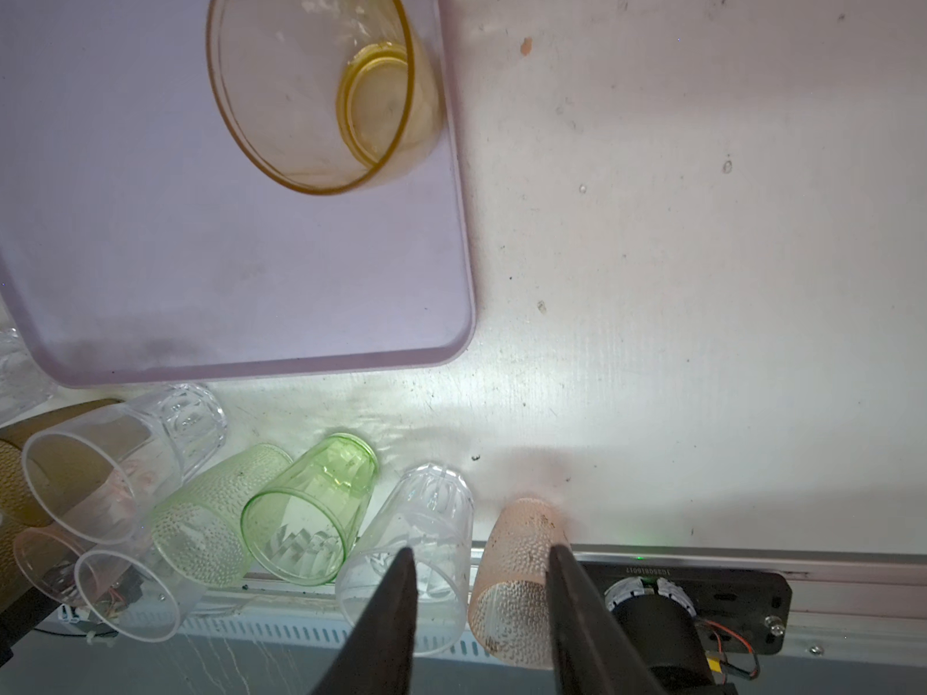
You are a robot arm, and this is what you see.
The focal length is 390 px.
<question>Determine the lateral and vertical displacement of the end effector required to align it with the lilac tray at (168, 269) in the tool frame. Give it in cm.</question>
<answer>left by 22.2cm, then up by 0.6cm</answer>
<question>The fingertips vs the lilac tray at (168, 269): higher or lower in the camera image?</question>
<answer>lower</answer>
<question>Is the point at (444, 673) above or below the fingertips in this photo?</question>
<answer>below</answer>
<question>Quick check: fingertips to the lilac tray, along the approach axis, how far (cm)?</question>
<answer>roughly 22.2cm</answer>
